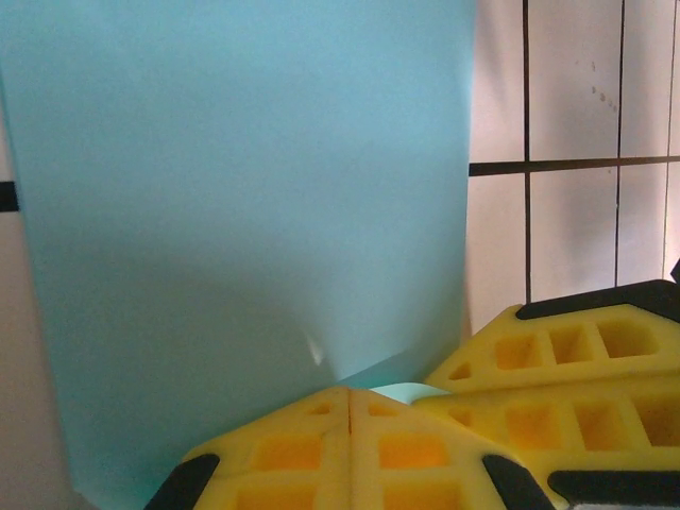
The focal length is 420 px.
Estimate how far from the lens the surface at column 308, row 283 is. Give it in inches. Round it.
Close to 3 inches.

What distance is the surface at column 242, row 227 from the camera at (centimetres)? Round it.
The camera is 8 centimetres from the surface at column 242, row 227.

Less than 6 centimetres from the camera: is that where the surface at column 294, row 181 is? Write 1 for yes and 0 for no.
0

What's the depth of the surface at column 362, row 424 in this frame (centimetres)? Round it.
Maybe 7 centimetres.

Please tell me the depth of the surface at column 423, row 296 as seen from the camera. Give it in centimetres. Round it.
Maybe 11 centimetres.

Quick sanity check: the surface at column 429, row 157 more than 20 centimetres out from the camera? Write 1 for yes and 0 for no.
0

